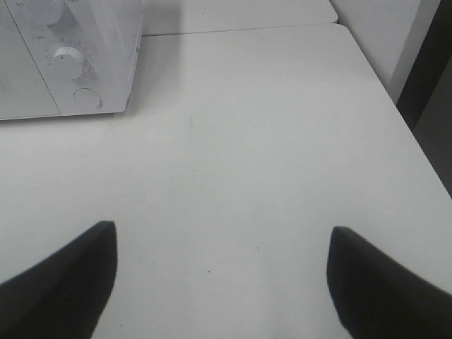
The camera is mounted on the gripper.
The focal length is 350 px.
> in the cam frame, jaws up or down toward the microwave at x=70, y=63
Up
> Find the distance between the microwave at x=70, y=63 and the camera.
43.7 centimetres
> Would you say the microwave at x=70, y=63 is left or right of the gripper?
Left
